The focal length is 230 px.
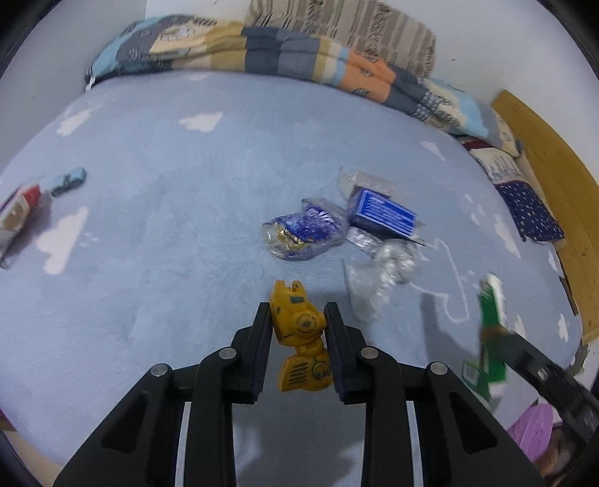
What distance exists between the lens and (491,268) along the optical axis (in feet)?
1.015

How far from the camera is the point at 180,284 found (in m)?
0.182

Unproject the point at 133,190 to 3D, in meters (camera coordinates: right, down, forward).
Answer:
(-0.203, -0.073, 0.220)

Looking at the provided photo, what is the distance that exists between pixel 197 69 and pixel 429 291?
0.815 meters

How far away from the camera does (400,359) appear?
19.1cm

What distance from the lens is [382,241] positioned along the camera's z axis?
0.806ft

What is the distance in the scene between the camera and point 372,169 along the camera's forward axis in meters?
0.355

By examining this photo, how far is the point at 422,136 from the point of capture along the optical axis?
1.838ft

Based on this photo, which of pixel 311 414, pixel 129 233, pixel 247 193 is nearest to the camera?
pixel 311 414

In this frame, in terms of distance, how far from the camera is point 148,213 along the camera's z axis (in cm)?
21.0

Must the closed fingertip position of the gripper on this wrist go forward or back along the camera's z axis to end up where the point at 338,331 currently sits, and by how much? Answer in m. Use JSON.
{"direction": "back", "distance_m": 0.038}

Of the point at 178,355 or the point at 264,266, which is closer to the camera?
the point at 178,355

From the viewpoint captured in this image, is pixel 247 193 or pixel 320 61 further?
pixel 320 61

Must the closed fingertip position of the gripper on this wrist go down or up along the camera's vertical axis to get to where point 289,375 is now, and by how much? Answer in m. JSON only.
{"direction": "down", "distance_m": 0.024}

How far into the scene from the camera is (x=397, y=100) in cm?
59.7

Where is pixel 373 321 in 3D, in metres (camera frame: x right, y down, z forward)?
(0.073, 0.070, 0.208)

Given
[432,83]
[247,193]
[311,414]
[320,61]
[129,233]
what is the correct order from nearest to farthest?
[311,414] < [129,233] < [247,193] < [320,61] < [432,83]

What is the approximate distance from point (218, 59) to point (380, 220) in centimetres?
68.7

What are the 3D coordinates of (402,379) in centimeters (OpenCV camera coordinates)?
(3.4, 4.3, 6.2)

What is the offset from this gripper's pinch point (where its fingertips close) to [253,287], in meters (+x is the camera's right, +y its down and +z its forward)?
(-0.040, -0.002, 0.067)

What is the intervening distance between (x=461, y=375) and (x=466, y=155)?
78.3 cm

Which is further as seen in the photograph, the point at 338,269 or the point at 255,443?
the point at 338,269

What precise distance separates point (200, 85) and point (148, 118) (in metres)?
0.202

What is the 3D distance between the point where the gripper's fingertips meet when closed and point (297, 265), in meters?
0.094

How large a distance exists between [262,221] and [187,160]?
0.146 m

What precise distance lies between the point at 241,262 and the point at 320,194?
0.137m

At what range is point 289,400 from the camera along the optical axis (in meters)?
0.153
